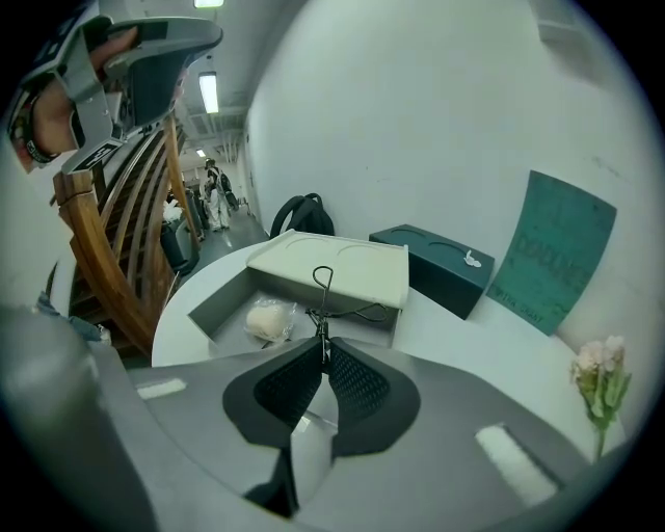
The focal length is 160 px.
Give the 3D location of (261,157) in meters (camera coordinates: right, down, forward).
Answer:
(-0.872, -1.312, 1.668)

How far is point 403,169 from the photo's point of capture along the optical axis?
358 mm

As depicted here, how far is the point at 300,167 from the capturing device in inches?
33.70

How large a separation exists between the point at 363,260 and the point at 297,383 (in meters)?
0.185

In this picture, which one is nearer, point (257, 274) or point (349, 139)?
point (257, 274)

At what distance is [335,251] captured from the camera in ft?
0.845

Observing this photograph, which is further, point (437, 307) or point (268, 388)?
point (437, 307)

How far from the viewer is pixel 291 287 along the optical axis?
0.219 m

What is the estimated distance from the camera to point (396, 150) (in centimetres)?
35.1

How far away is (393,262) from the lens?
0.223 m

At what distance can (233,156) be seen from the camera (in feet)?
11.826

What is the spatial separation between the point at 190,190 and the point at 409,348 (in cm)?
400.5

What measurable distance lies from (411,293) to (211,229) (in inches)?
166.69

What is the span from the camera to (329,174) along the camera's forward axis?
25.13 inches

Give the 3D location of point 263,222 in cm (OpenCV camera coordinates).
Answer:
(-119.2, -69.0, 261.5)

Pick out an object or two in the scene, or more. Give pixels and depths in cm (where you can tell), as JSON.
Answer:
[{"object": "open grey box", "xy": [213, 302], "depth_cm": 19.0}, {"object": "wrapped pale puff", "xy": [268, 320], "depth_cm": 18.3}, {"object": "black wire eyelash curler", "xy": [324, 296]}]

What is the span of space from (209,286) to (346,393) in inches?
13.96
